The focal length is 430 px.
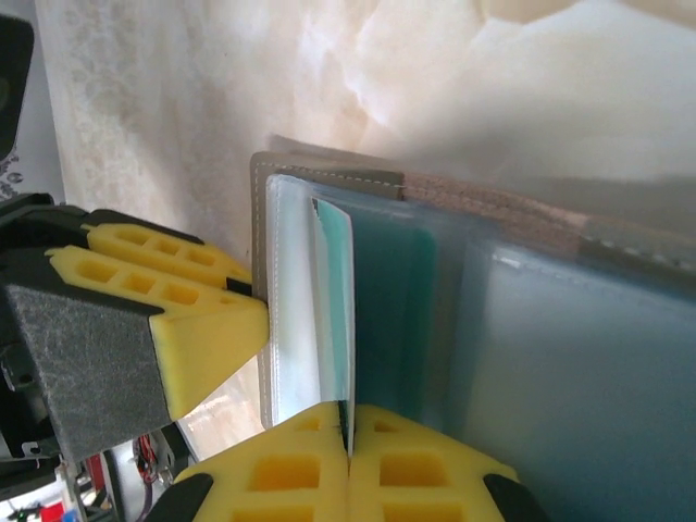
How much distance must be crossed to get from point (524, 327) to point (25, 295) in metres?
0.11

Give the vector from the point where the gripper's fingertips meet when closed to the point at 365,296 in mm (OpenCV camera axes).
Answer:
(4, -28, 11)

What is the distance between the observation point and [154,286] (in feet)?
0.40

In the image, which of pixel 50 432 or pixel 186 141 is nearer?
pixel 50 432

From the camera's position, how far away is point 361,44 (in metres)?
0.10

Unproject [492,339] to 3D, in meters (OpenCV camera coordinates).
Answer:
(0.027, 0.014, 0.080)

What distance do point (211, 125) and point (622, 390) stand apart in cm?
15.6

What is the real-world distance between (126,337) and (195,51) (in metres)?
0.11

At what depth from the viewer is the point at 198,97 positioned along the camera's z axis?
168 mm

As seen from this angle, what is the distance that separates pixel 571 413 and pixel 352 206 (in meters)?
0.06

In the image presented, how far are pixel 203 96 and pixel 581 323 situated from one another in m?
0.15

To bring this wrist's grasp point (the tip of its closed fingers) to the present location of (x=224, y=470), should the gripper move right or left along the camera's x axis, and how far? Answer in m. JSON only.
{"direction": "left", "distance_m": 0.019}

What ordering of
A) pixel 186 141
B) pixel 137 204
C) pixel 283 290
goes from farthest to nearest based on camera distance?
pixel 137 204 > pixel 186 141 > pixel 283 290

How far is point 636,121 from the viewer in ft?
0.20

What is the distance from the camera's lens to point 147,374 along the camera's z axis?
0.12 metres

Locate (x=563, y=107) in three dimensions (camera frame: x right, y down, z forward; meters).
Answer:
(0.034, -0.025, 0.067)

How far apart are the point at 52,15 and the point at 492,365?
446 millimetres

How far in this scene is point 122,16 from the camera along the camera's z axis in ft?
0.72

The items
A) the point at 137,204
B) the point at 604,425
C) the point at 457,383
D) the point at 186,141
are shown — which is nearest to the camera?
the point at 604,425

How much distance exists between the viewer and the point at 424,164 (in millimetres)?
91

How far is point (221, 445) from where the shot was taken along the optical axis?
0.768 feet

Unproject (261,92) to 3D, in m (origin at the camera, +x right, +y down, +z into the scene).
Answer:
(-0.027, -0.054, 0.133)

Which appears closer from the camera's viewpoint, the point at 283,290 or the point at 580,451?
the point at 580,451

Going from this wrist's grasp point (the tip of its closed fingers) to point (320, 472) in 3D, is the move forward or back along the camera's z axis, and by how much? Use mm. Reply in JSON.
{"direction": "back", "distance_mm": 28}

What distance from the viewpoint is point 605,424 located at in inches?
2.66

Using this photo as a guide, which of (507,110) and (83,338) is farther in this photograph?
(83,338)

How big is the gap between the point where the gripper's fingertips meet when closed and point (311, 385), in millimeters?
38
